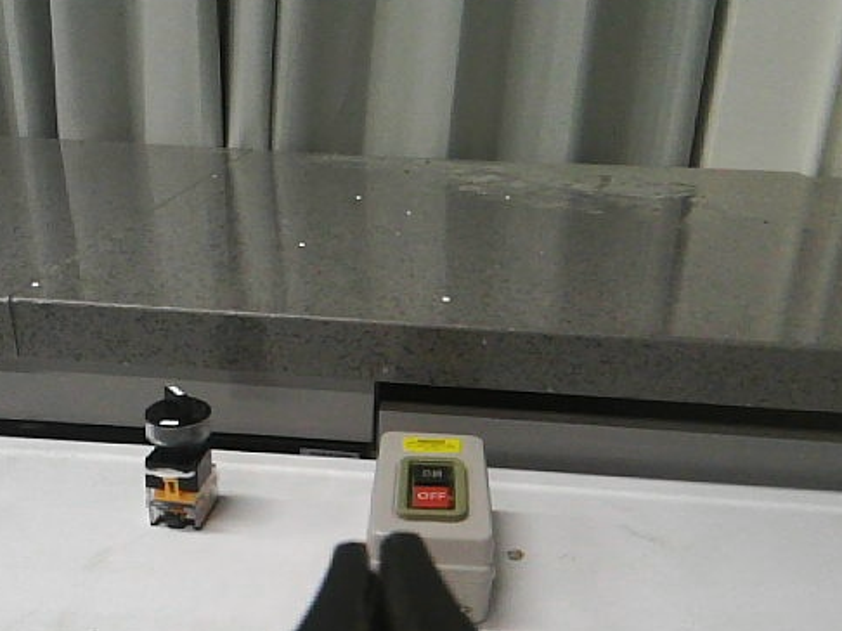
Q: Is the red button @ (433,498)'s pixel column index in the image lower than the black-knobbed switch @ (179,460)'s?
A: no
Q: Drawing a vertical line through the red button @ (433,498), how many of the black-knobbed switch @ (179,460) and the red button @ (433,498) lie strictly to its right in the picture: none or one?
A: none
